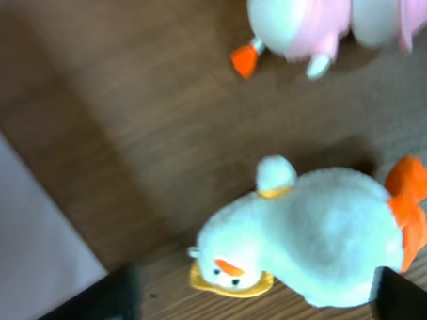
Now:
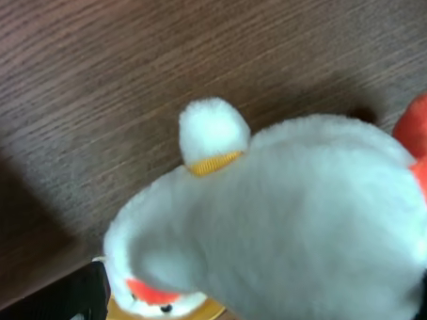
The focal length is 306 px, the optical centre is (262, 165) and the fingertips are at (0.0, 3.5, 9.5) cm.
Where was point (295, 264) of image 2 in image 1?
[322, 251]
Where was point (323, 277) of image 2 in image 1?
[334, 256]
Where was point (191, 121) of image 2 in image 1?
[264, 167]
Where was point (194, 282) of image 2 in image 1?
[261, 263]
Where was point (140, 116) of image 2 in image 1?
[223, 161]
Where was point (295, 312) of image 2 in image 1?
[320, 274]
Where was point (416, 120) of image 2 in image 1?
[397, 174]
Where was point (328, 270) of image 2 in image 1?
[337, 253]
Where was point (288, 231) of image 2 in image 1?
[319, 233]
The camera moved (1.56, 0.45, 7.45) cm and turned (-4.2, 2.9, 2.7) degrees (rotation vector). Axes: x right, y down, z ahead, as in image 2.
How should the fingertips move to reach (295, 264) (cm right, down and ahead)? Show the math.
Same point in image 1: (322, 251)
Lens distortion: small
Without the rotation = (322, 251) rotated by (4.2, -2.9, -2.7) degrees = (309, 224)
Disparity in y = 224 − 264 = -40 px
Pixels from centre = 224 − 165 = 59 px
Depth = (focal length × move down − pixels from centre × move ahead) ÷ disparity = (306 × 0.45 − 59 × 7.45) ÷ (-40) = (137.7 − 439.55) ÷ (-40) = -301.85 ÷ (-40) = 7.5 cm
Right of the camera = (x − centre x) × depth ÷ focal length = (295 − 262) × 7.5 ÷ 306 = 0.8 cm
Down from the camera = (y − centre y) × depth ÷ focal length = (264 − 165) × 7.5 ÷ 306 = 2.4 cm
From the fingertips = (right, down, depth) − fingertips = (0.8, 2.4, 7.5) − (0.0, 3.5, 9.5) = (0.8, -1.1, -2.0) cm
Is that point where the fingertips would close? maybe
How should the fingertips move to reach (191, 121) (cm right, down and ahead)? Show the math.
Same point in image 1: (264, 167)
Lens distortion: small
Without the rotation = (264, 167) rotated by (4.2, -2.9, -2.7) degrees = (248, 145)
Disparity in x = 248 − 191 = 57 px
Pixels from centre = 248 − 262 = -14 px
Depth = (focal length × move right − pixels from centre × move ahead) ÷ disparity = (306 × 1.56 − (-14) × 7.45) ÷ 57 = (477.36 − (-104.3)) ÷ 57 = 581.66 ÷ 57 = 10.2 cm
Right of the camera = (x − centre x) × depth ÷ focal length = (191 − 262) × 10.2 ÷ 306 = -2.4 cm
Down from the camera = (y − centre y) × depth ÷ focal length = (121 − 165) × 10.2 ÷ 306 = -1.5 cm
From the fingertips = (right, down, depth) − fingertips = (-2.4, -1.5, 10.2) − (0.0, 3.5, 9.5) = (-2.4, -5.0, 0.7) cm
Is that point where the fingertips would close? no
